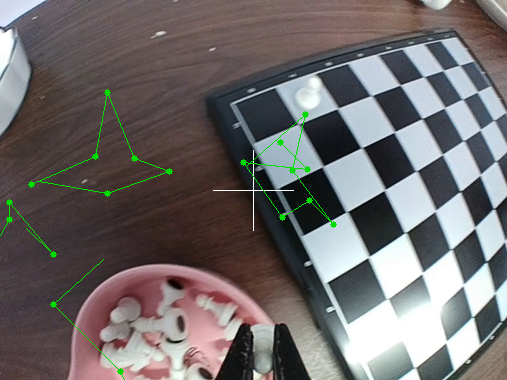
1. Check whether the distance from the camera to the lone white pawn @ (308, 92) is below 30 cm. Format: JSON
{"answer": true}
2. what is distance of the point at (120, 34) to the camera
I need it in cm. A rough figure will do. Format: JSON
{"answer_cm": 20}
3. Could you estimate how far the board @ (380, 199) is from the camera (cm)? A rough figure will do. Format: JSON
{"answer_cm": 16}
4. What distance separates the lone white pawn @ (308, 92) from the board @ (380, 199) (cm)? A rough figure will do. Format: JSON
{"answer_cm": 8}
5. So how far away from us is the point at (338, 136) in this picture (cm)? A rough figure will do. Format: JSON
{"answer_cm": 17}
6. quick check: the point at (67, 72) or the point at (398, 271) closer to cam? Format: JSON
{"answer": "point at (398, 271)"}
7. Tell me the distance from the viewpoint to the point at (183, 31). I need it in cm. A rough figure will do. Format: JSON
{"answer_cm": 20}
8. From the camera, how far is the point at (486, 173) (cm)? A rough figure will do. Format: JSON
{"answer_cm": 17}
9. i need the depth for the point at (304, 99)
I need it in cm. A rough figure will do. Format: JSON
{"answer_cm": 16}
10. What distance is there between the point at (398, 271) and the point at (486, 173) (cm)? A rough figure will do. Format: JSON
{"answer_cm": 12}
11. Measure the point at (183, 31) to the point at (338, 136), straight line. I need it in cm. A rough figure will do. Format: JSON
{"answer_cm": 16}
